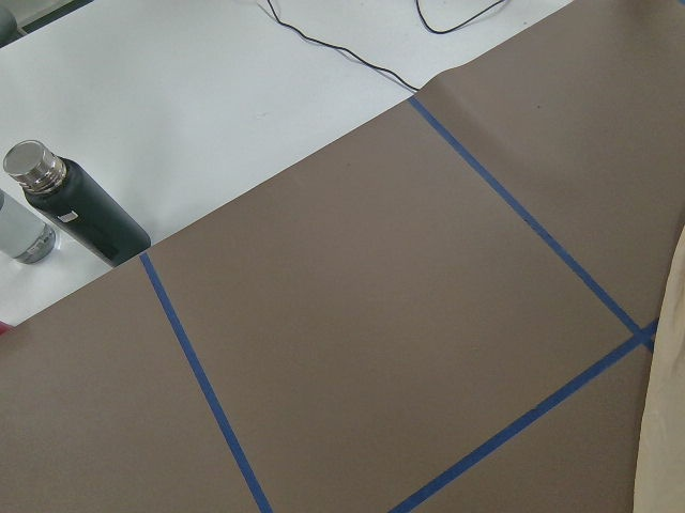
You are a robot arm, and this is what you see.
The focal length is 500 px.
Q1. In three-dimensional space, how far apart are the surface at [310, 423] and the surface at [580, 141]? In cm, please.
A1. Somewhere around 45.9 cm.

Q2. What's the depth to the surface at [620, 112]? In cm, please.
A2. 61.8 cm from the camera.

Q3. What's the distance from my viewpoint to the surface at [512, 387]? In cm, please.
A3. It's roughly 49.4 cm from the lens.

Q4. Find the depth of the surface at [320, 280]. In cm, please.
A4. Looks like 56.9 cm.

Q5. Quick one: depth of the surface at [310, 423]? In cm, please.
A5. It's about 50.3 cm away.

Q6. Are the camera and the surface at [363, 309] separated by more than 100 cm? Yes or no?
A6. no

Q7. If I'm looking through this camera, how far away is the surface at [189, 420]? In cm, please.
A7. 51.9 cm, roughly.

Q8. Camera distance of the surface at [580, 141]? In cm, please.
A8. Roughly 60.7 cm.

